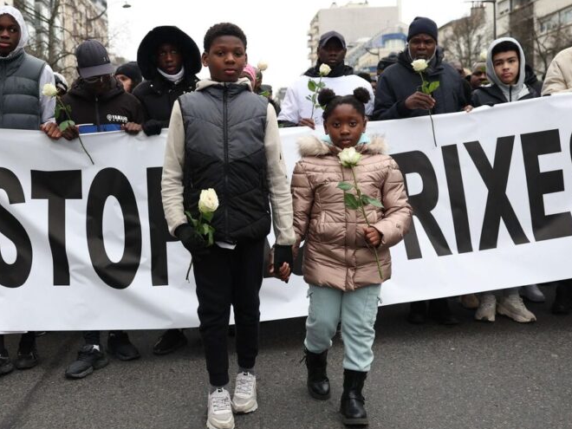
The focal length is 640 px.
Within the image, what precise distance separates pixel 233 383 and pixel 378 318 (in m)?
1.54

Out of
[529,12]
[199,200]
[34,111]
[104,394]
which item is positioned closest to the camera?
[199,200]

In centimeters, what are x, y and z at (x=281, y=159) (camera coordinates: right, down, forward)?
(-2, -27, 314)

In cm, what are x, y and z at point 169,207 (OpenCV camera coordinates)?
(-54, -3, 298)

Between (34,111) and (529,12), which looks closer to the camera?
(34,111)

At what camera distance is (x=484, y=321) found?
14.8 ft

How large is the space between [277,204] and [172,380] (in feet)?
4.16

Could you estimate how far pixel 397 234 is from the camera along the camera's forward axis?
3.01 m

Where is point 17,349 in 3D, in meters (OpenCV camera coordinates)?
(-1.78, 0.90, 4.30)

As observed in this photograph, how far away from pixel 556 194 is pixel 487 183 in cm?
51

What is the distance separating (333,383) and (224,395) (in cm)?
73

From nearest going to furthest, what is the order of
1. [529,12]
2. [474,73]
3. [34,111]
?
1. [34,111]
2. [474,73]
3. [529,12]

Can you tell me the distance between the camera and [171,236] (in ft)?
13.9

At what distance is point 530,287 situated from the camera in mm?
5014

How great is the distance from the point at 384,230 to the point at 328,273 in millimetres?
360

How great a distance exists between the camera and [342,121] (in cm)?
317

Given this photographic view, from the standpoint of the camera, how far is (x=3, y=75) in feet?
13.1

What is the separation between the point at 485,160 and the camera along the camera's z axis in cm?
453

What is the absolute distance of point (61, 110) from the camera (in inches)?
160

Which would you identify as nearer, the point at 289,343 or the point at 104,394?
the point at 104,394

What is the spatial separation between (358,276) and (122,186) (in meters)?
1.89

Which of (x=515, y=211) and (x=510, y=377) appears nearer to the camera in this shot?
(x=510, y=377)

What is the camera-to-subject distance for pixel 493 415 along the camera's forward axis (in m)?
3.03
